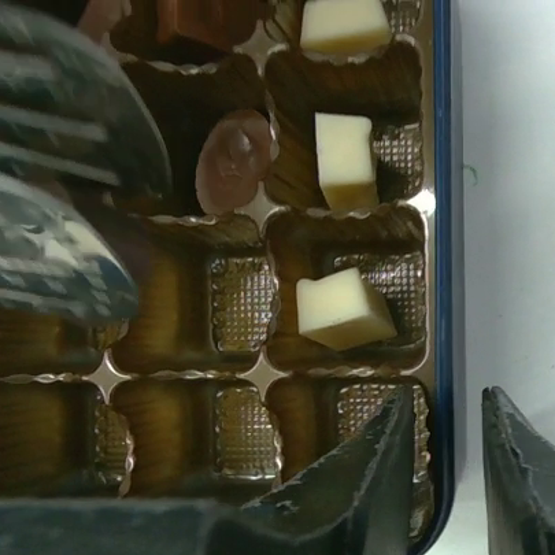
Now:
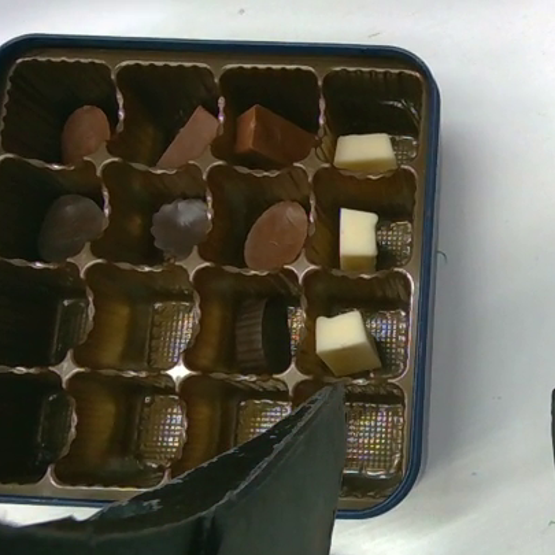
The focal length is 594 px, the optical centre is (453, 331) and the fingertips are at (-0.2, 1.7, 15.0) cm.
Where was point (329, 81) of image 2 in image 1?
out of view
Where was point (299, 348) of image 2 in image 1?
[272, 330]
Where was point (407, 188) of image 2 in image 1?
[409, 73]
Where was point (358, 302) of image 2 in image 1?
[359, 245]
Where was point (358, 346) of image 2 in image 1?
[358, 319]
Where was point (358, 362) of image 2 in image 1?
[363, 334]
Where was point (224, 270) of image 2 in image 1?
[157, 222]
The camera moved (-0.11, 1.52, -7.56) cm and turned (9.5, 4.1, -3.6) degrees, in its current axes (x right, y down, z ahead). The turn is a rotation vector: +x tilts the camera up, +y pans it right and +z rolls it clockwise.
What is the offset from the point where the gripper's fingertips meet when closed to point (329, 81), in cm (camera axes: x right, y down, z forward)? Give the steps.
In image 1: out of view, so can't triangulate
Depth by eye: about 24.3 cm
Right of the camera = (x - centre x) * depth / focal length = (329 - 453) * 24.3 / 594 = -5.1 cm
Down from the camera = (y - centre y) * depth / focal length = (81 - 331) * 24.3 / 594 = -10.2 cm
From the fingertips = (right, down, depth) - fingertips = (-5.1, -10.2, 24.3) - (-0.2, 1.7, 15.0) = (-4.9, -11.9, 9.3) cm
Is that point where the fingertips would close? no
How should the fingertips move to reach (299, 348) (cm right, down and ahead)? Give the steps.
In image 1: (272, 330)
Lens distortion: small
Without the rotation = (272, 330) rotated by (-9.5, -4.1, 3.6) degrees = (219, 417)
Shift in x = 219 - 299 = -80 px
Pixels from centre = 219 - 453 = -234 px
Depth = (focal length * move right - pixels from centre * move ahead) / shift = (594 * (-0.11) - (-234) * (-7.56)) / (-80) = (-65.34 - 1769.04) / (-80) = -1834.38 / (-80) = 22.9 cm
Right of the camera = (x - centre x) * depth / focal length = (299 - 453) * 22.9 / 594 = -5.9 cm
Down from the camera = (y - centre y) * depth / focal length = (348 - 331) * 22.9 / 594 = 0.7 cm
From the fingertips = (right, down, depth) - fingertips = (-5.9, 0.7, 22.9) - (-0.2, 1.7, 15.0) = (-5.7, -1.0, 7.9) cm
Is that point where the fingertips would close? no
